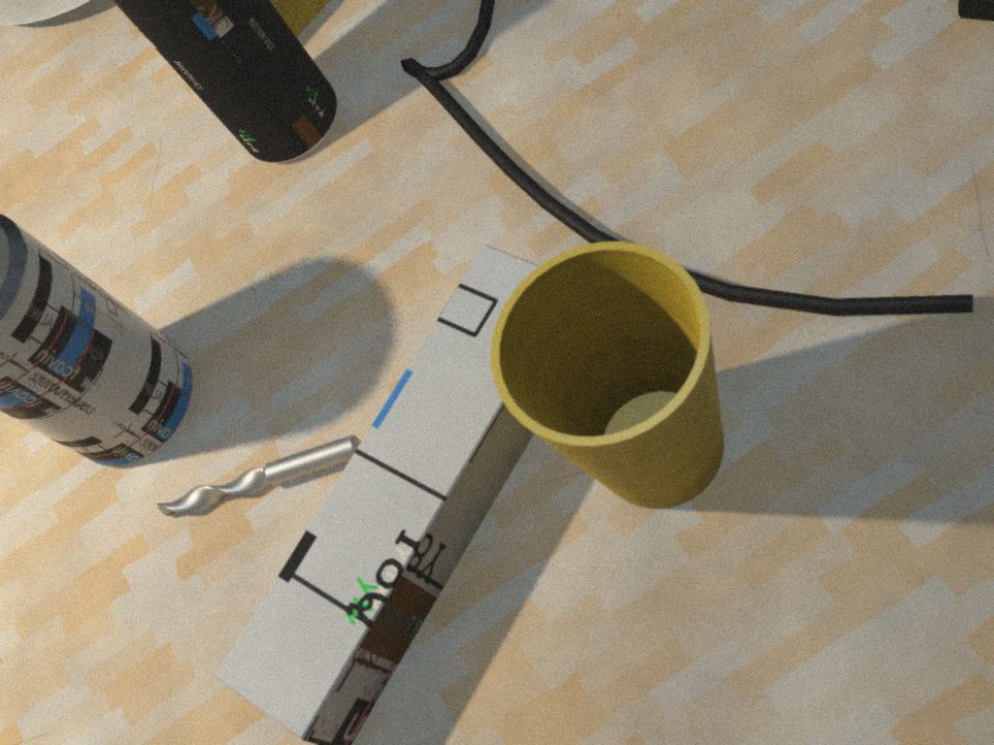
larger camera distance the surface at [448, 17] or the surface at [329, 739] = The surface at [448, 17].
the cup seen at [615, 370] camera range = 43.5 centimetres.
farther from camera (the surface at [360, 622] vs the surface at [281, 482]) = The surface at [281, 482].
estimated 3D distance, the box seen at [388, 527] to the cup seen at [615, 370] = 10.3 centimetres.
